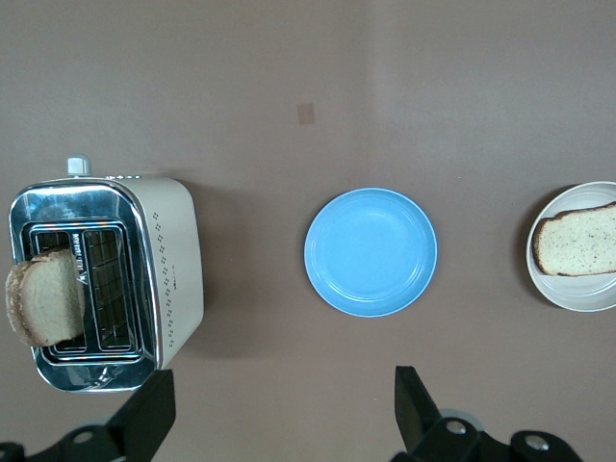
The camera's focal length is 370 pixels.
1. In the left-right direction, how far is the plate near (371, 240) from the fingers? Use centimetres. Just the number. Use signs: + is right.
10.1
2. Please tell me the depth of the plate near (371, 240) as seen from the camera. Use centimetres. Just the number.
57.1
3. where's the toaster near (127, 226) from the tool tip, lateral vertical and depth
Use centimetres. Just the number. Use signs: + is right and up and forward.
-18.7, 5.1, 24.0
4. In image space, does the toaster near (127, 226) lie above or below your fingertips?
above
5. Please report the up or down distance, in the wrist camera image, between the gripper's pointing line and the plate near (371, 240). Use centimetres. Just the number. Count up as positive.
1.9
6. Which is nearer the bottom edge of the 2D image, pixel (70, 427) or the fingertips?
pixel (70, 427)
